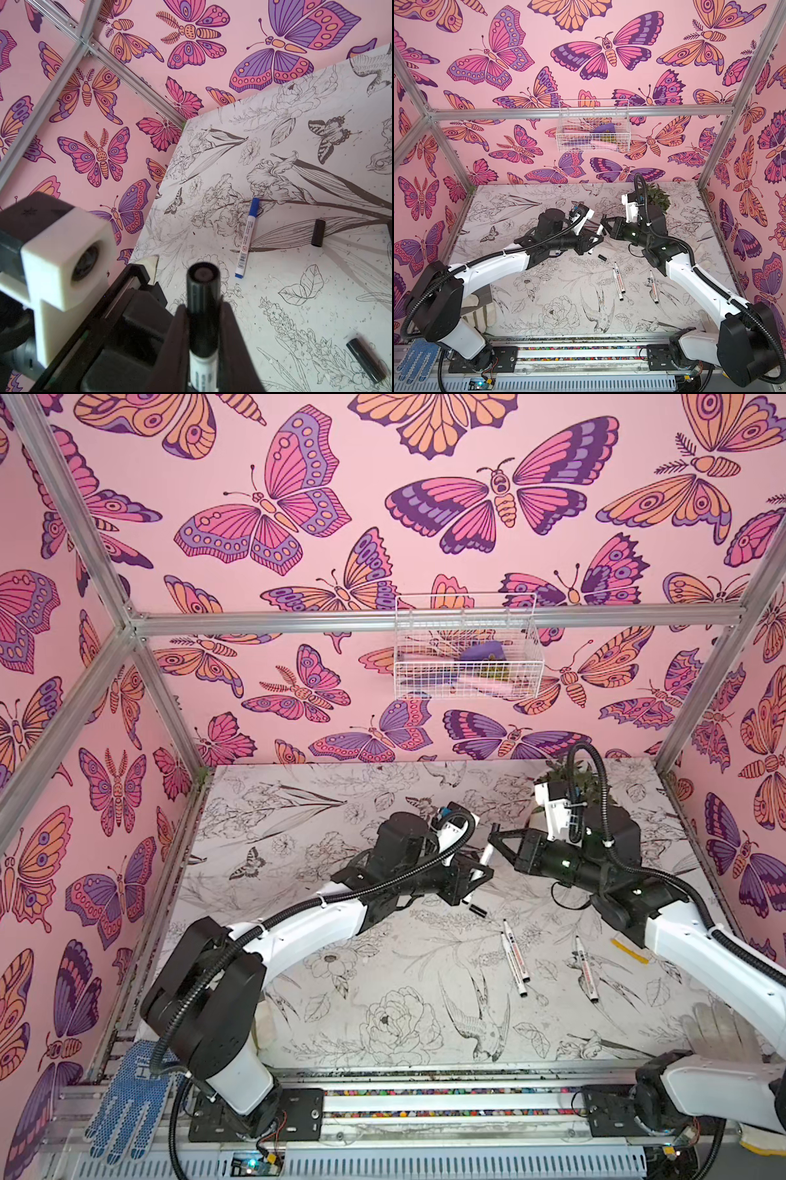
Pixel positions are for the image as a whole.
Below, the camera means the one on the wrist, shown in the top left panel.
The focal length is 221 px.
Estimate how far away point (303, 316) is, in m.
0.29
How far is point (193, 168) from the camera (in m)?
0.64
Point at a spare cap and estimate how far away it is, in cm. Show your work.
Pixel: (317, 232)
Opposite edges: (316, 246), (321, 219)
Size in the image = sqrt((321 - 316)^2 + (246 - 219)^2) = 27 px
Actual size ≈ 3.6 cm
Depth = focal length * actual size / size in the image = 221 * 3.6 / 27 = 29.5 cm
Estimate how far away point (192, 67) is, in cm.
61.0
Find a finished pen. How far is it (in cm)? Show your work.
Pixel: (245, 243)
Opposite edges: (238, 277), (256, 198)
Size in the image = sqrt((256 - 238)^2 + (277 - 198)^2) = 81 px
Actual size ≈ 13.7 cm
Depth = focal length * actual size / size in the image = 221 * 13.7 / 81 = 37.4 cm
